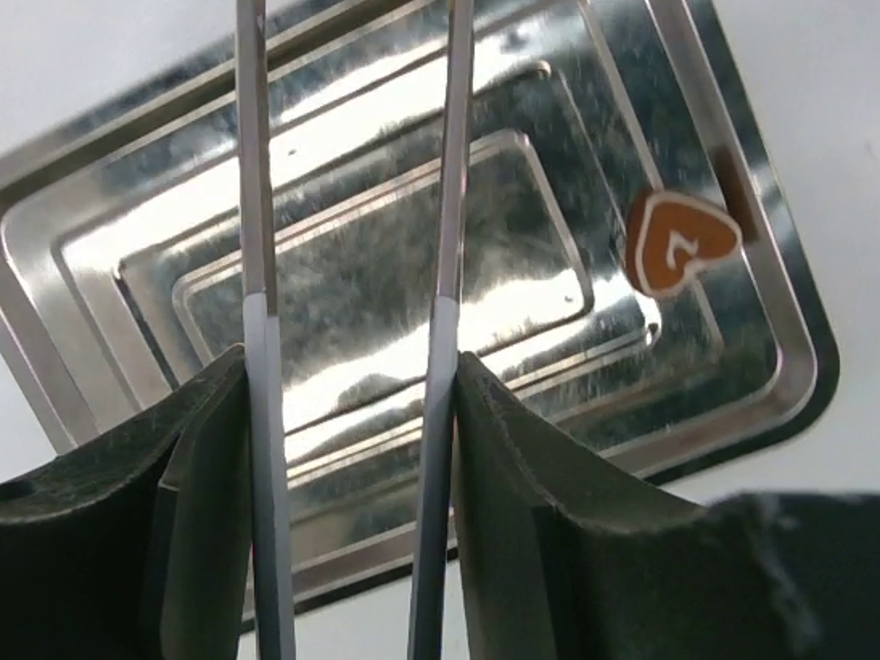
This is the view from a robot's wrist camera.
Is the tray near <681, 379> closer to the image's right edge than to its left edge?
Yes

Which side, right or left, should the arm veer to deliberately nudge the orange cookie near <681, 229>?
Right

From the camera's view, which side of the gripper is the orange cookie on, right or left?
Right

